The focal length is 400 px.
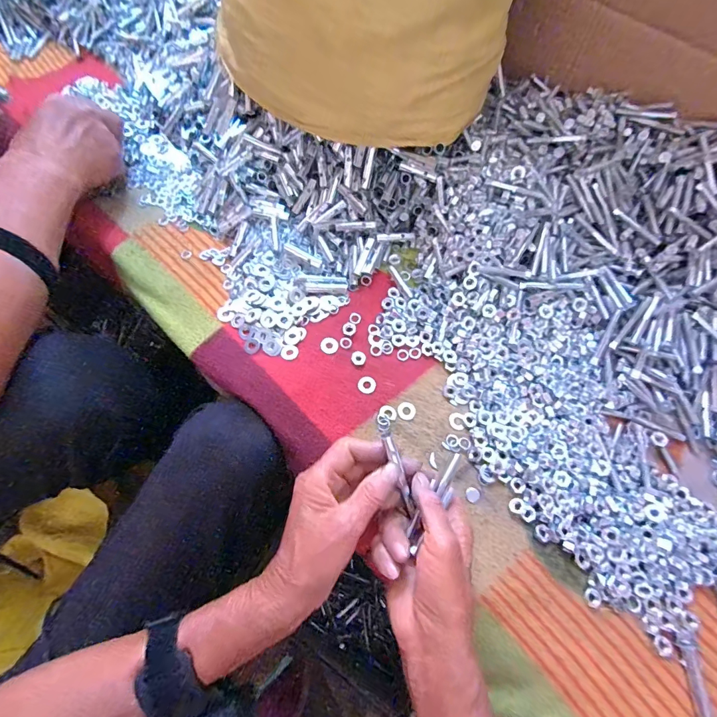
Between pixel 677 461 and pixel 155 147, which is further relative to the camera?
pixel 155 147

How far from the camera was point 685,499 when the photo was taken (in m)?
0.35

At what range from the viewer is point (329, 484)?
292mm

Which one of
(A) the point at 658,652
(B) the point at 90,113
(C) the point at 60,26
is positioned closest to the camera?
(A) the point at 658,652

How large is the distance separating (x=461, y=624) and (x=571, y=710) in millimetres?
143

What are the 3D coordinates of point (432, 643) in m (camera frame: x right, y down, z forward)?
(0.048, 0.183, 0.257)

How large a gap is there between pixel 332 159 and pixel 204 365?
26.8cm

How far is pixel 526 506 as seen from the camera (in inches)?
13.68

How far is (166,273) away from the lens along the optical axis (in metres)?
0.45

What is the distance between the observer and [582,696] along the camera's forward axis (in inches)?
11.96

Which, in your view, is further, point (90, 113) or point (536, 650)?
point (90, 113)

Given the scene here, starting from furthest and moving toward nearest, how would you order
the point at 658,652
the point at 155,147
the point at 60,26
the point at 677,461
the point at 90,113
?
the point at 60,26 → the point at 155,147 → the point at 90,113 → the point at 677,461 → the point at 658,652

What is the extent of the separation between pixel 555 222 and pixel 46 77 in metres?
0.74

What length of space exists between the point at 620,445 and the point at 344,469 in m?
0.26

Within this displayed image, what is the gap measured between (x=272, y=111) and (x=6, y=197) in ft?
0.86

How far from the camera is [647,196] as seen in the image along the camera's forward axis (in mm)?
415

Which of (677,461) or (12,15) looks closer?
(677,461)

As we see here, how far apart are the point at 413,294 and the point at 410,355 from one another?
0.07 metres

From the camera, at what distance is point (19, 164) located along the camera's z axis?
1.266 ft

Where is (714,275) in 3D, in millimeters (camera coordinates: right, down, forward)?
(336, -78, 377)

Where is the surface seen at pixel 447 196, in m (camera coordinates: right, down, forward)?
(0.092, -0.167, 0.413)

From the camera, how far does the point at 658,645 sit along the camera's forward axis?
31.4 centimetres

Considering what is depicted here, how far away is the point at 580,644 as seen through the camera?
31.7 centimetres
